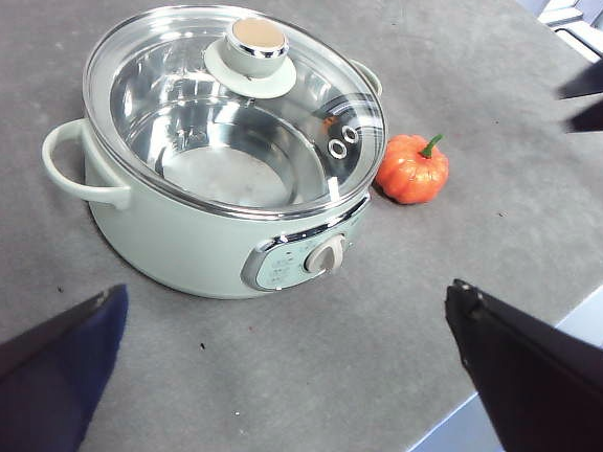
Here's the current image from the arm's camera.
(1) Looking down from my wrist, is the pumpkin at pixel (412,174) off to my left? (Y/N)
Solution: N
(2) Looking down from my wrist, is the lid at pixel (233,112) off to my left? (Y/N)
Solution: Y
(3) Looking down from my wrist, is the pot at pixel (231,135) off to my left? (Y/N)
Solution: Y
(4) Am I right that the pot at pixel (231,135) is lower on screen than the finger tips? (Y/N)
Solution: N
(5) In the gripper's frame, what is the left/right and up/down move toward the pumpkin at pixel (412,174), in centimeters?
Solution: 13.5 cm right, 8.2 cm down
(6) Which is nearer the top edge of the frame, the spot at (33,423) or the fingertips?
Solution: the fingertips
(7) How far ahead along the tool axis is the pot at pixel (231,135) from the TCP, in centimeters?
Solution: ~38.8 cm
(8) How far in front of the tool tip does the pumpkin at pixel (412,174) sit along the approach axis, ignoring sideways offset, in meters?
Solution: ~0.381 m
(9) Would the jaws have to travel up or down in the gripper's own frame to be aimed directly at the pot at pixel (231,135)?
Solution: down
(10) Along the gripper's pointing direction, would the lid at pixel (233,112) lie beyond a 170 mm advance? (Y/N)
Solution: Y
